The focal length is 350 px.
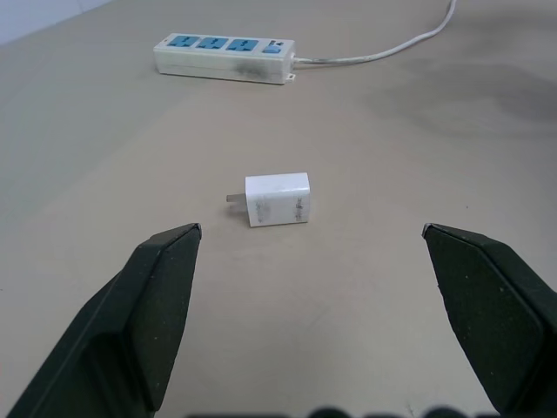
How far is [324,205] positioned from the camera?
0.836 ft

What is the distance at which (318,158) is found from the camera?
293 millimetres

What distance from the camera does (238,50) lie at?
38.0 cm

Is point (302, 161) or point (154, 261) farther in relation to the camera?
point (302, 161)

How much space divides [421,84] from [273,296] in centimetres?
29.4

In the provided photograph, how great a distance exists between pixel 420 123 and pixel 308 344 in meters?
0.240

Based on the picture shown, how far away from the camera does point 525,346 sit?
0.062m

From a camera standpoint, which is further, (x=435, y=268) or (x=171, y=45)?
(x=171, y=45)

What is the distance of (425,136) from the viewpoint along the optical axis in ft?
1.017

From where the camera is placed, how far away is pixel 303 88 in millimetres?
371

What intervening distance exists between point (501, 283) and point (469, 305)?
0.046 ft

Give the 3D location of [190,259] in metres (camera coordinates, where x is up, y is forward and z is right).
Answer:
(-0.013, 0.093, -0.024)

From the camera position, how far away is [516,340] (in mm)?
64

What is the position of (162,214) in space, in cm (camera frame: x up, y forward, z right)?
(-0.3, 25.5, -8.7)

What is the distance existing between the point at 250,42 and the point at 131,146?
0.617ft

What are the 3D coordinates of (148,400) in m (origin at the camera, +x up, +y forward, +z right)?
(-0.037, 0.067, -0.026)

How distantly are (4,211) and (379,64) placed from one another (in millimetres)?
397

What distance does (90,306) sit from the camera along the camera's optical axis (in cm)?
6.2

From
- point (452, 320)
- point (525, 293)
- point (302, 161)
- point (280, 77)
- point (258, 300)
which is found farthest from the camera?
point (280, 77)

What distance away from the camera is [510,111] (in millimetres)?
331

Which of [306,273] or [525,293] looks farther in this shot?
[306,273]

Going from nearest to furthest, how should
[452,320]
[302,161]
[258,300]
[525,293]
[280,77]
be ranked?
[525,293] < [452,320] < [258,300] < [302,161] < [280,77]
